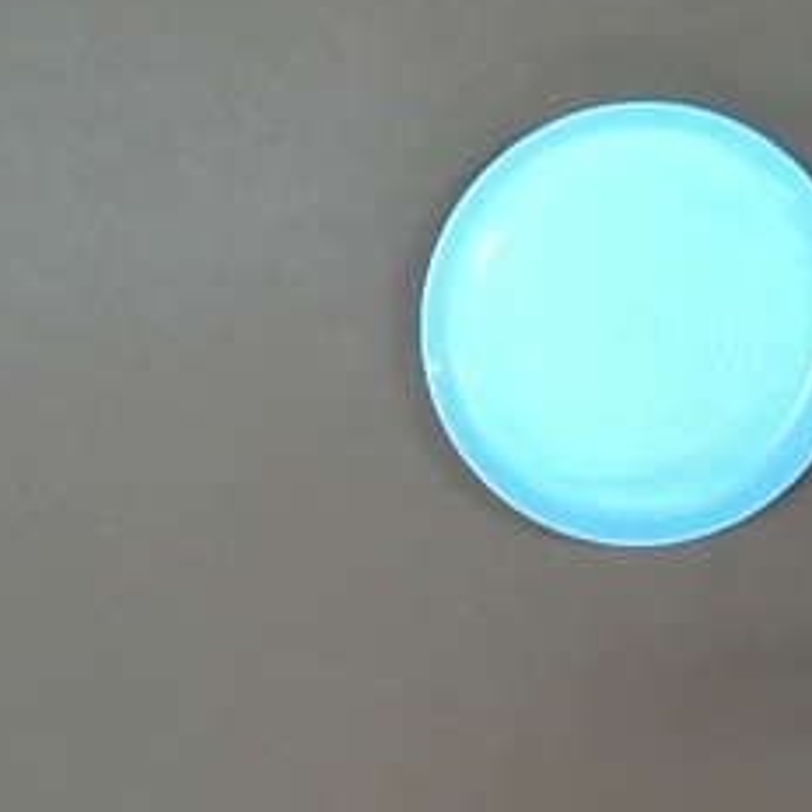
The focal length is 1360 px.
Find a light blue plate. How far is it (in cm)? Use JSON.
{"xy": [645, 278], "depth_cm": 58.0}
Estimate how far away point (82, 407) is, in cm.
60.9
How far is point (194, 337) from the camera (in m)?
0.60
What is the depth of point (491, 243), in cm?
57.8
